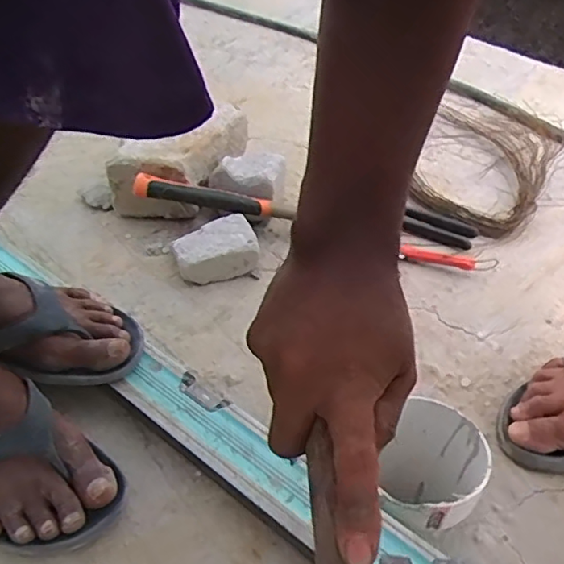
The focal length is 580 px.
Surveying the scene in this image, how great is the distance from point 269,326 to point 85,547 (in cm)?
26.4

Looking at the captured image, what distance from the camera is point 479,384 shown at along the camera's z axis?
604mm

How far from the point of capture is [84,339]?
558 mm

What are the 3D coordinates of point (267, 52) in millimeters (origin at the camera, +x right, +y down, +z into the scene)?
(-35, -571, 1442)

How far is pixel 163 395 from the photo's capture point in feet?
1.804

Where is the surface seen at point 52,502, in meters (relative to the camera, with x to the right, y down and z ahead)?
(-0.183, 0.176, 0.461)

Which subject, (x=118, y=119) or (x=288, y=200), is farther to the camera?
(x=288, y=200)

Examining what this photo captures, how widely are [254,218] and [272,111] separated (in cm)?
40.5

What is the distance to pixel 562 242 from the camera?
796 millimetres

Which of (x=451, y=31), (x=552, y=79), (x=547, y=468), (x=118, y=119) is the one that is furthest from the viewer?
(x=552, y=79)

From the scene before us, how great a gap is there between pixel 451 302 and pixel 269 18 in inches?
47.86

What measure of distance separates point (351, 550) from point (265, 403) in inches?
12.89

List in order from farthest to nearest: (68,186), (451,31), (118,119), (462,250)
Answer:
(68,186) > (462,250) > (451,31) > (118,119)

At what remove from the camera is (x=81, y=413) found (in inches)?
21.48

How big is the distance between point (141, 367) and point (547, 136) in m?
0.785

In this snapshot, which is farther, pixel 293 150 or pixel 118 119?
pixel 293 150

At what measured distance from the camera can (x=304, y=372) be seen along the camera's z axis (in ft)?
0.999

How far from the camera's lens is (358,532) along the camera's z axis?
0.258 metres

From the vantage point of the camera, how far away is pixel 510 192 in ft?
2.946

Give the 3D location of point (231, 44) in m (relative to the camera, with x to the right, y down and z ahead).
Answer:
(-0.127, -0.596, 1.454)

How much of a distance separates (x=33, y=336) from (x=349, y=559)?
39.3cm

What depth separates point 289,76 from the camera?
1314mm

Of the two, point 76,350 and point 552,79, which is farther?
point 552,79
